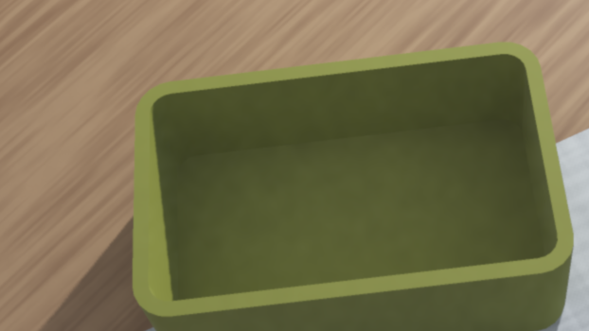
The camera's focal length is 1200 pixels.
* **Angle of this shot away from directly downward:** 31 degrees
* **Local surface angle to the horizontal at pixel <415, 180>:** 0 degrees
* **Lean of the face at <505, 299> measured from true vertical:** 0 degrees
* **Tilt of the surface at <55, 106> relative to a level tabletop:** 0 degrees
